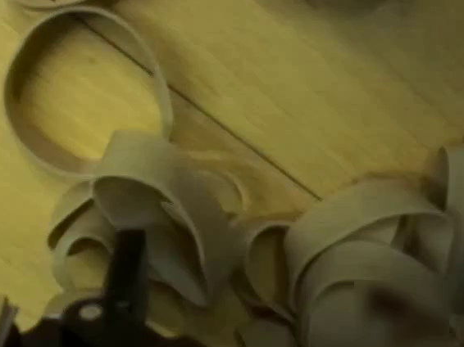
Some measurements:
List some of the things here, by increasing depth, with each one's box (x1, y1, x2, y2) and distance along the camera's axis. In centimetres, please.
beige rubber band: [91, 131, 239, 306], 14.2 cm
beige rubber band: [3, 6, 174, 180], 15.3 cm
beige rubber band: [48, 183, 116, 291], 15.4 cm

